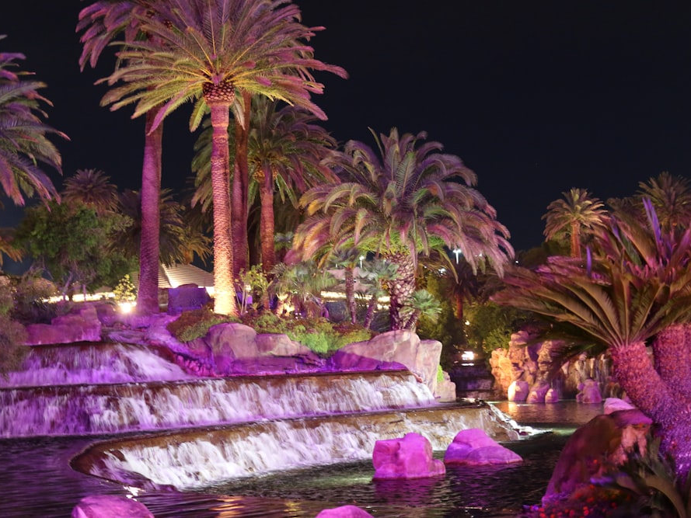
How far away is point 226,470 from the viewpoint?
1901 centimetres

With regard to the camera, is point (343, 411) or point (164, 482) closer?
point (164, 482)

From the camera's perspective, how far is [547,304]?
11.7 meters

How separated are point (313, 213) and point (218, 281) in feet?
21.1

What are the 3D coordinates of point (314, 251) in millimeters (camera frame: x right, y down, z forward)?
(-1268, -317, 38717)

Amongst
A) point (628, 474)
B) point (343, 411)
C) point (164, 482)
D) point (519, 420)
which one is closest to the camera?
point (628, 474)

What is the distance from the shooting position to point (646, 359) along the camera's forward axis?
11.3m

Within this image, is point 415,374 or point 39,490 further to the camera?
point 415,374

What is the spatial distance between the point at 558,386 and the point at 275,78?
35.5 m

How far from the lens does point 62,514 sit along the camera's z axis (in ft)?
35.7

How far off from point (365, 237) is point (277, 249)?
11.9 meters

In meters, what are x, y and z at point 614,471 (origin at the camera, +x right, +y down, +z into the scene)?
(2.93, 2.32, 10.36)

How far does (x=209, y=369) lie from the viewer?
31.4m

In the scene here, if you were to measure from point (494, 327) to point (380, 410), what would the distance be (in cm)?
5198

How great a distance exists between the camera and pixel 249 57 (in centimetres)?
3487

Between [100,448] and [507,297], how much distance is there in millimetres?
8888

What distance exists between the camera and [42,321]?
3424 cm

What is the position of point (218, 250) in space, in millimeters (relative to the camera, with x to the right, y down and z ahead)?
(-4821, -325, 36119)

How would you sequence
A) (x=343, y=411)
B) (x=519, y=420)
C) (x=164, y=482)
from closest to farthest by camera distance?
(x=164, y=482)
(x=343, y=411)
(x=519, y=420)

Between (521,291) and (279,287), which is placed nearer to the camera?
(521,291)

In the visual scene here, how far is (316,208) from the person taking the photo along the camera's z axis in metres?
38.7

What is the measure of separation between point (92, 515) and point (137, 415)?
12.4 metres

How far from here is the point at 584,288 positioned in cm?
1112
